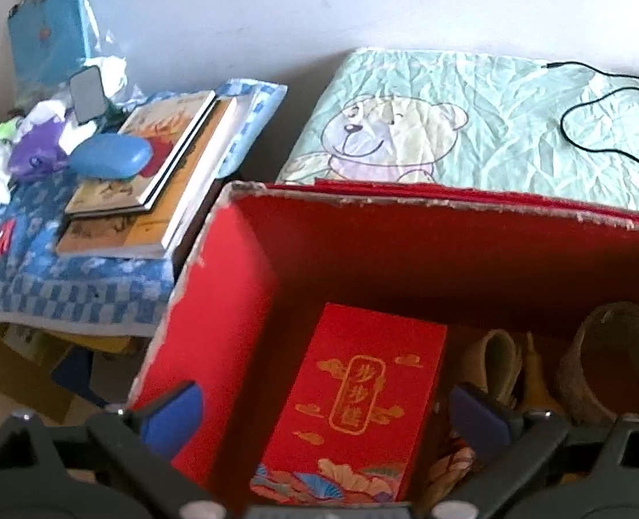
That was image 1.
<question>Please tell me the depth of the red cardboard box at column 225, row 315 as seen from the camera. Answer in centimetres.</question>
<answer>23.5</answer>
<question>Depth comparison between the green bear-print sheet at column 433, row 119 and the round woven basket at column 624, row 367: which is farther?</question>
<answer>green bear-print sheet</answer>
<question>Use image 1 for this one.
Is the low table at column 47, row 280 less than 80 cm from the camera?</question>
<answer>Yes.</answer>
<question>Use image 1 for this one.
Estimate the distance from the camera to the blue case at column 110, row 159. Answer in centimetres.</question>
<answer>43.2</answer>
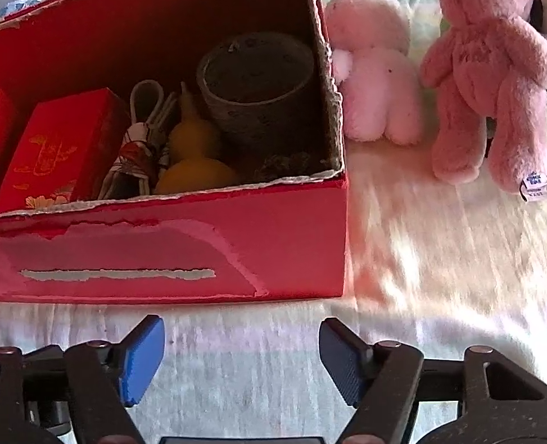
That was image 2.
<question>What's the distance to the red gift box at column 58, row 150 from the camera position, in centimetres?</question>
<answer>25.5</answer>
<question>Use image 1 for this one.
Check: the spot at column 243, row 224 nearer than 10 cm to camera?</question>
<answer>No.</answer>
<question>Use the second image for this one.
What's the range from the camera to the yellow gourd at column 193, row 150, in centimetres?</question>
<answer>24.8</answer>
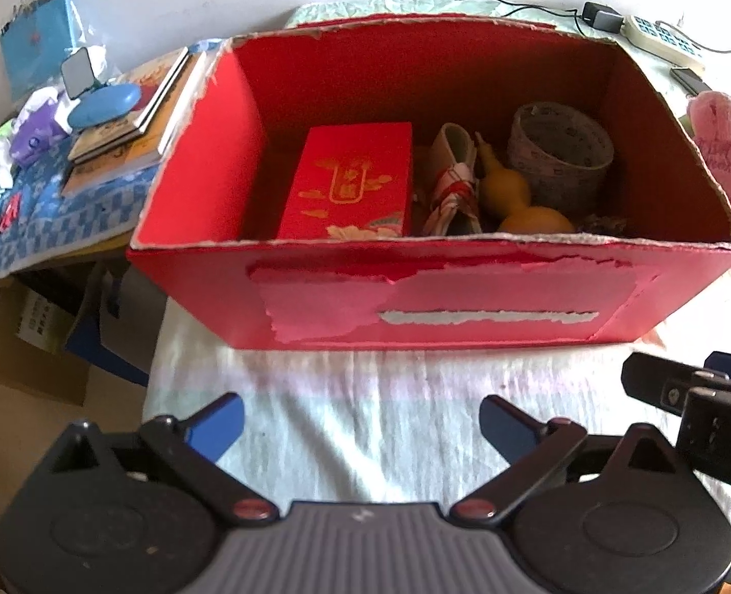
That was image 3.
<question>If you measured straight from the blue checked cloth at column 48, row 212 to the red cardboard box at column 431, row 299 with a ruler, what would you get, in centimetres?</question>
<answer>48.6</answer>
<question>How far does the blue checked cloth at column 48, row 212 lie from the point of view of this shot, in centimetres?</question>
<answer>35.0</answer>
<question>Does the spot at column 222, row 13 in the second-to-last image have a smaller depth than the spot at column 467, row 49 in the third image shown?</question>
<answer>No.</answer>
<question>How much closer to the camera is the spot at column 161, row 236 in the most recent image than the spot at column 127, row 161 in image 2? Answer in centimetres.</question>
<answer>7.1</answer>
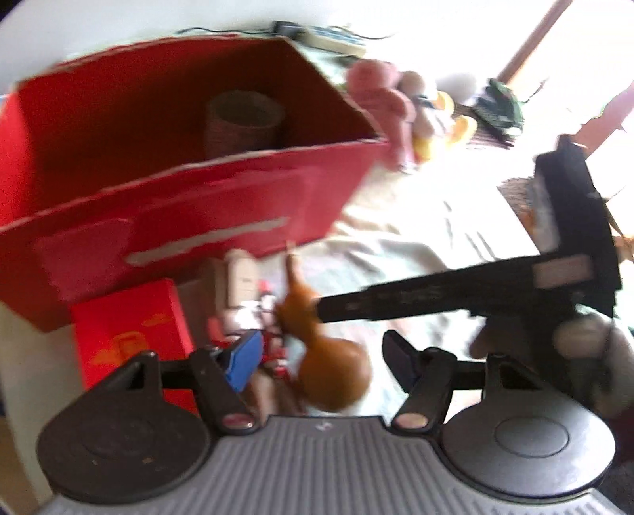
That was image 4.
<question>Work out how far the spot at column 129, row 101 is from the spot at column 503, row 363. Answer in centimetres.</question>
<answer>32.7</answer>
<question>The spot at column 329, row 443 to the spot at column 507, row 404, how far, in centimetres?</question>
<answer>4.7</answer>
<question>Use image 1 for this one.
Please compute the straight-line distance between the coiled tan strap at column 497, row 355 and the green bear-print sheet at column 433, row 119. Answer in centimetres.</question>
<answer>27.8</answer>
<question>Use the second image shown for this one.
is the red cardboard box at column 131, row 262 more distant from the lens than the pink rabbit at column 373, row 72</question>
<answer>No.</answer>
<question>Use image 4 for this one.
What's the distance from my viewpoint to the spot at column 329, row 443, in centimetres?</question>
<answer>5.3</answer>
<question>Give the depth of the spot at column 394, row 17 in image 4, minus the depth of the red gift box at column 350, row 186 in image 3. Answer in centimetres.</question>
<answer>37.3</answer>
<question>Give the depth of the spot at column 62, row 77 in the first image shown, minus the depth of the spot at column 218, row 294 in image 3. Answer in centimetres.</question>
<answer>39.4</answer>
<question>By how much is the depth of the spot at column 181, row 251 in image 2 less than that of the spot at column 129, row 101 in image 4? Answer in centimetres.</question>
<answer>2.9</answer>
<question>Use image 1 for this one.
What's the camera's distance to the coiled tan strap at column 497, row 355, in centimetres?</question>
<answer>22.6</answer>
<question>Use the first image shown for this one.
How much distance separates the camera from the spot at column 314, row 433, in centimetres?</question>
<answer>21.5</answer>
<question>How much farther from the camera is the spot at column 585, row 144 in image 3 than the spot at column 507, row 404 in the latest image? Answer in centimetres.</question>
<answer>18.5</answer>
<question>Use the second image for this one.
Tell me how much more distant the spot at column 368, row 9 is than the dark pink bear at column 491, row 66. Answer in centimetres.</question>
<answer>4.8</answer>
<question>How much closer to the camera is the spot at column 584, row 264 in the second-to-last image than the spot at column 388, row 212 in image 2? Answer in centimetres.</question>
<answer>11.6</answer>
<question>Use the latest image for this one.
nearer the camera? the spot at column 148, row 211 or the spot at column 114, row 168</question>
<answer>spot at column 148, row 211</answer>
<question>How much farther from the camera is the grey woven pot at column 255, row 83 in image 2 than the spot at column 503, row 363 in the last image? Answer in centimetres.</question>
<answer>18.8</answer>
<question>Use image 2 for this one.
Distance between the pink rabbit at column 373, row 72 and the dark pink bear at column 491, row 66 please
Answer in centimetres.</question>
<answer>7.5</answer>
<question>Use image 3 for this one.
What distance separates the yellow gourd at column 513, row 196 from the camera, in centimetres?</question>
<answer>23.2</answer>
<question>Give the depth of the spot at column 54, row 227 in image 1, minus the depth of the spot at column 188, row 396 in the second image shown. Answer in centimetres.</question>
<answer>25.6</answer>
